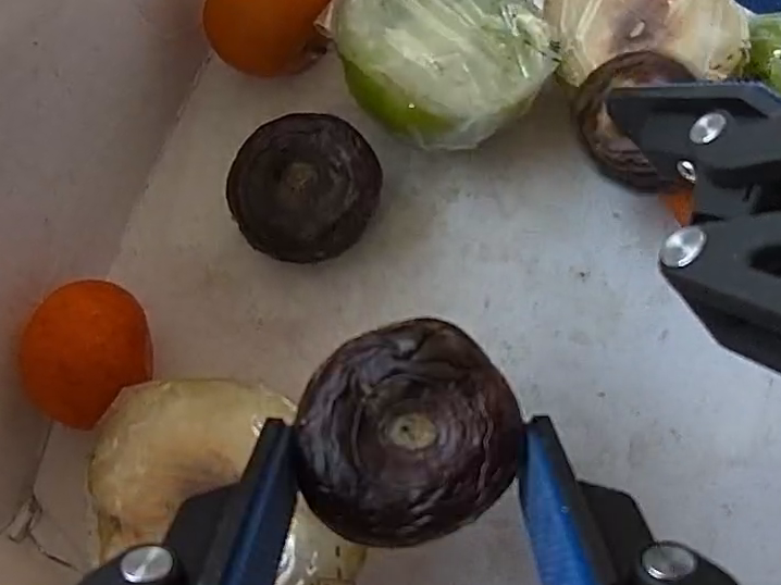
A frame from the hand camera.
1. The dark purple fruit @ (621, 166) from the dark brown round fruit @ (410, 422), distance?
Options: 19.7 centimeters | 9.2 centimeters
9.2 centimeters
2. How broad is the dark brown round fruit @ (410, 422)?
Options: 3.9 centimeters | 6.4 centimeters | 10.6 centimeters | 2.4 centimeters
3.9 centimeters
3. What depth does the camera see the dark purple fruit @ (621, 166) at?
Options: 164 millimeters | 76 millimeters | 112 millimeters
164 millimeters
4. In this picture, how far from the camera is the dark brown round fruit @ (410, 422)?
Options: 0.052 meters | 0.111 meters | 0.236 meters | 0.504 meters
0.111 meters
